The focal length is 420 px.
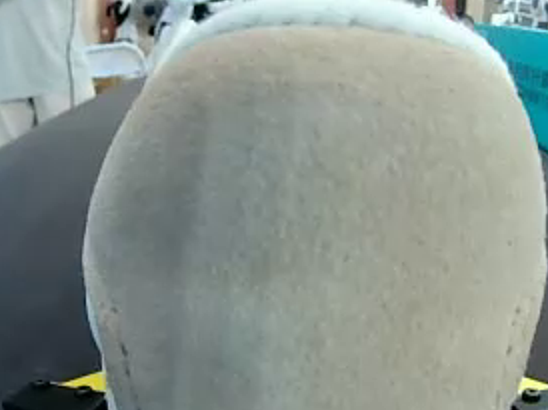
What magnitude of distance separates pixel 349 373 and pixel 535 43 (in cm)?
53.0

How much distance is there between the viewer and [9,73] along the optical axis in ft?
2.84

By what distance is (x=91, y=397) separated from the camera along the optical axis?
0.08 meters

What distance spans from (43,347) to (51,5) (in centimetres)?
104.3

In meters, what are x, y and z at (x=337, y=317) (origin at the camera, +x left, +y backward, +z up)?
(-0.008, -0.050, -0.014)

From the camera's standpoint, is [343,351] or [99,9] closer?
[343,351]

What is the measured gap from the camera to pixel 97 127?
1.580 ft

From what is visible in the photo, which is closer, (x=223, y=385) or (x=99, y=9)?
(x=223, y=385)

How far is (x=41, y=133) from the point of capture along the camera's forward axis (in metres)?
0.47

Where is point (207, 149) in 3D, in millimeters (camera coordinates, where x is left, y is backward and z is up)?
(9, -53, 7)

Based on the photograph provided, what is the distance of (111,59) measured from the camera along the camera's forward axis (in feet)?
5.90

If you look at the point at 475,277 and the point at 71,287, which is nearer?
the point at 475,277

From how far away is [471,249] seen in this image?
5.1 cm

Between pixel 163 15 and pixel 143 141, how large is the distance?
338.1cm

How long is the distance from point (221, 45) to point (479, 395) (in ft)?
0.21

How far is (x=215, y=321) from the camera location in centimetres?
5.2

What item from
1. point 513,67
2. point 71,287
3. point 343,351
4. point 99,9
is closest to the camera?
point 343,351

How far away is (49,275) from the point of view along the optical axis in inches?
7.96

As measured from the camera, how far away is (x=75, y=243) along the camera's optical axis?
0.767ft

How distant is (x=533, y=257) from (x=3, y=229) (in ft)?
0.97

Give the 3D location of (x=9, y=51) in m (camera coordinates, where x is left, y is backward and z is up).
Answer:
(0.664, -0.844, 0.378)

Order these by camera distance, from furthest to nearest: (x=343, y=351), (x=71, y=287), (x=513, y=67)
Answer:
(x=513, y=67) > (x=71, y=287) > (x=343, y=351)

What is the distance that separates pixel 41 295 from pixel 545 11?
4.66 m
